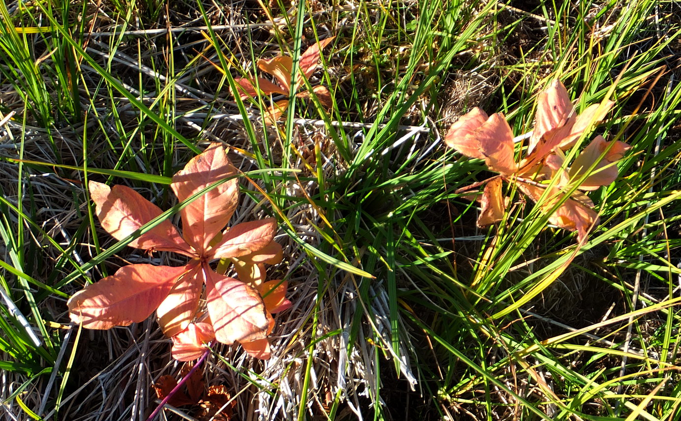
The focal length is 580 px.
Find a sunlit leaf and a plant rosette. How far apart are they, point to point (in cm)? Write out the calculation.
Sunlit leaf: pixel (123, 296), depth ≈ 34.2 cm
Plant rosette: pixel (189, 280), depth ≈ 36.2 cm
Gap across the image ≈ 3.4 cm
Depth gap = 36.2 − 34.2 = 2.0 cm
Straight-line distance = √(gap across the image² + depth gap²) = √(3.4² + 2.0²) = 3.9 cm
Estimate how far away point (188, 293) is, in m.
0.358
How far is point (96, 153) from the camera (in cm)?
45.5
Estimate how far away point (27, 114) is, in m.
0.451
